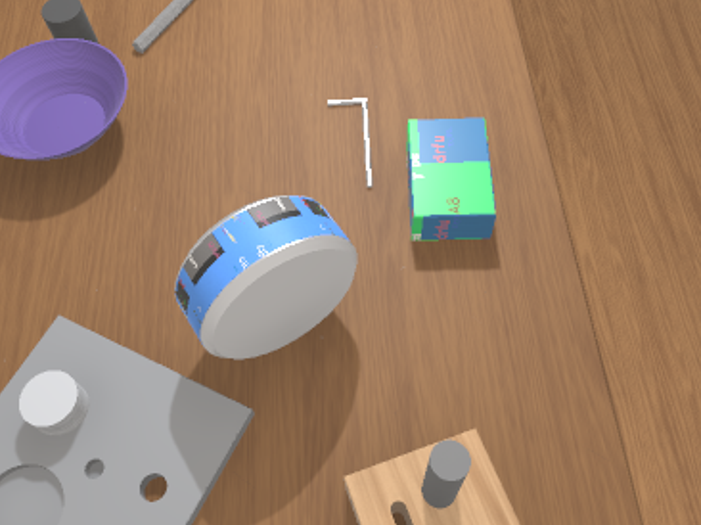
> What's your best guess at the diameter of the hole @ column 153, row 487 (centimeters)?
1.3
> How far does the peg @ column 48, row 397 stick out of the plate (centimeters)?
1.5
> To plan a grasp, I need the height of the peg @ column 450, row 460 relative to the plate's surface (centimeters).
5.2
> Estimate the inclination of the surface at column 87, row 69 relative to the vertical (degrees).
41
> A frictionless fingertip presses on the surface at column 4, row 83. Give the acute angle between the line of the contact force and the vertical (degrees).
52
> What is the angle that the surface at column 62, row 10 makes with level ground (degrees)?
1
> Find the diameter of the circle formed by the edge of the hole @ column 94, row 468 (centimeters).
0.9
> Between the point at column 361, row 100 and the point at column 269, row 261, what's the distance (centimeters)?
18.5
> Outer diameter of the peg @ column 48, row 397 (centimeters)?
2.8
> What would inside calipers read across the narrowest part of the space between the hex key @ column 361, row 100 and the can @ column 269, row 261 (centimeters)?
6.1
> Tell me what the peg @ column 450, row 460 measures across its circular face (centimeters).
1.5
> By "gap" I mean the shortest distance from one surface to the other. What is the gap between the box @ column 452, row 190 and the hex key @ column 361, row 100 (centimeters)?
2.1
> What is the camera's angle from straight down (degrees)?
30
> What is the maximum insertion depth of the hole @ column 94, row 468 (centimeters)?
0.5
